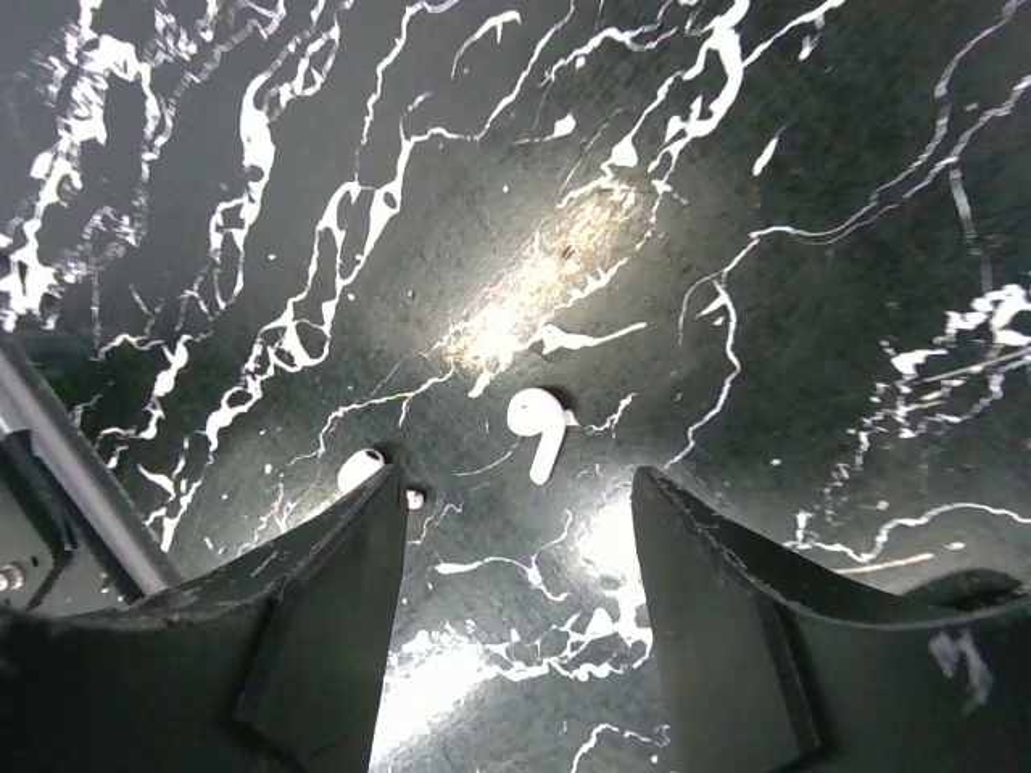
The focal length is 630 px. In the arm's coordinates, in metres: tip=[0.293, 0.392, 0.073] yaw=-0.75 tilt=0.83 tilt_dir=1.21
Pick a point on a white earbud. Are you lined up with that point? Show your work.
White earbud: pixel (535, 411)
Spot straight below the gripper: (588, 433)
Error right in the image ≈ -0.015 m
Error up in the image ≈ 0.008 m
Image right, in the arm's axes = (cos(yaw), sin(yaw)) = (cos(-0.75), sin(-0.75)) = (0.732, -0.682)
Image up, in the arm's axes = (-sin(yaw), cos(yaw)) = (0.682, 0.732)
Move = error right × image right + error up × image up = -0.015 × (0.732, -0.682) + 0.008 × (0.682, 0.732) = (-0.006, 0.016) m
New position = tip + move = (0.293, 0.392) + (-0.006, 0.016) = (0.287, 0.408) m
Length of the move = √((-0.006)² + 0.016²) = 0.017 m
Lined up (within 0.02 m)? 0.017 < 0.02, so yes
